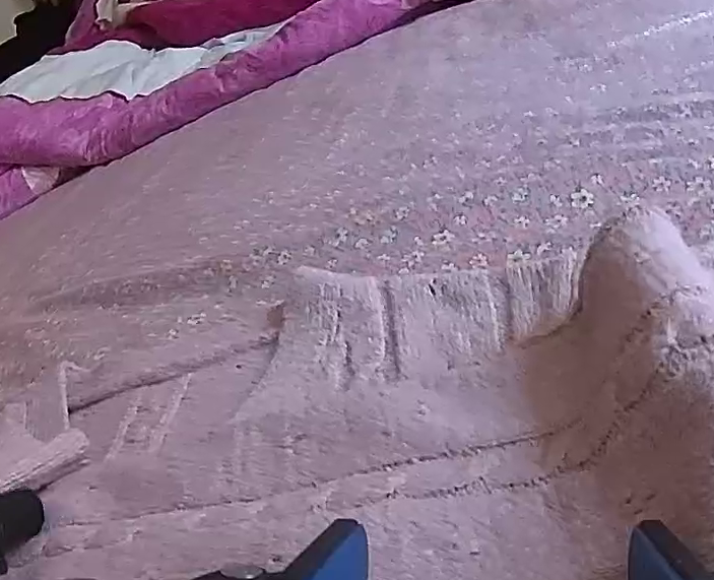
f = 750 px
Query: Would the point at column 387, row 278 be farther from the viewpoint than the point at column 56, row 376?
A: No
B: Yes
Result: A
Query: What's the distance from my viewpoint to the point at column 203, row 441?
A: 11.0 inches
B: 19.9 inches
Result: A
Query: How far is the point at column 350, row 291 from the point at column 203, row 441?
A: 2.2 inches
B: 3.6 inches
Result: B
